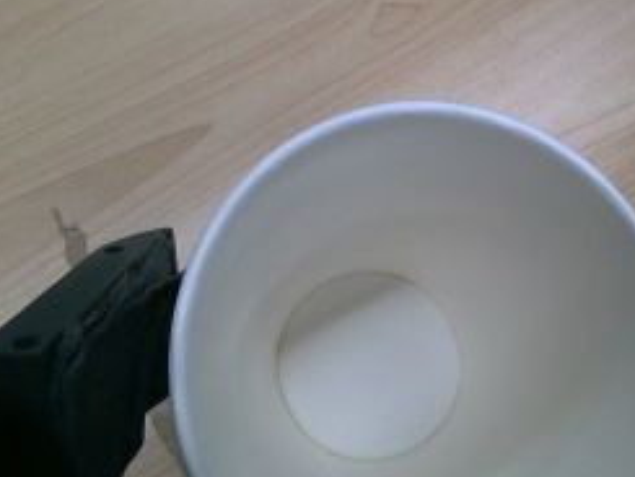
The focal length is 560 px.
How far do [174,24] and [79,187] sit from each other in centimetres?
6.3

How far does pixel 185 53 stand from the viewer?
0.619ft

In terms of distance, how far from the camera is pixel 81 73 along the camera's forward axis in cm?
18.6

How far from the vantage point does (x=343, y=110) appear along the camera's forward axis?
0.185m

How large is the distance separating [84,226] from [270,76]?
7.5cm

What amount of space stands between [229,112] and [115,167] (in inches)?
1.53

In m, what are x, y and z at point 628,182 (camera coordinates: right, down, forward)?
(0.104, -0.019, 0.181)

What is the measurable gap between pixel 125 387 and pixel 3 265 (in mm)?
115

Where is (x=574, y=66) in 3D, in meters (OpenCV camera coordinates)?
(0.090, -0.060, 0.191)

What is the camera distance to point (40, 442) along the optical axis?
2.58 inches

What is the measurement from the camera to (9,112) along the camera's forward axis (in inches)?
7.18

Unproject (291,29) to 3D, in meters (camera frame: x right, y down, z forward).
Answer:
(-0.008, -0.070, 0.192)

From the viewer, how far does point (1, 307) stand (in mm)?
168

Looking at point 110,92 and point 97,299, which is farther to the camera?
point 110,92

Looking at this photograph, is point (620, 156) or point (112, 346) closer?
point (112, 346)

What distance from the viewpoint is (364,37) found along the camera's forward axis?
0.192 meters

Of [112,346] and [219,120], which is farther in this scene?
[219,120]

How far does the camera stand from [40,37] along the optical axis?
0.620ft

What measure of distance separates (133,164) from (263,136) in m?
0.041

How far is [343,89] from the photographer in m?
0.187

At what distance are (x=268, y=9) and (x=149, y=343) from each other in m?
0.145
